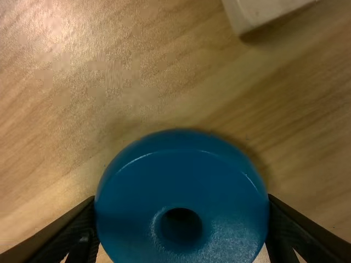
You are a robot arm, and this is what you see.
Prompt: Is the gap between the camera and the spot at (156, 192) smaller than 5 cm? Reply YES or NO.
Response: NO

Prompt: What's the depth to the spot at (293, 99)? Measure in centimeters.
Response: 8.3 cm from the camera.

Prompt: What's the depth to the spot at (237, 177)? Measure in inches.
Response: Maybe 2.8 in.

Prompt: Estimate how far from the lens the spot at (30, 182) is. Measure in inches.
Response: It's roughly 3.8 in from the lens.

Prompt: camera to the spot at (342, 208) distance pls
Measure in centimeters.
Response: It's about 9.5 cm away.

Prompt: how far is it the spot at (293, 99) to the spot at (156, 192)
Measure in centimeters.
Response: Around 6.2 cm.

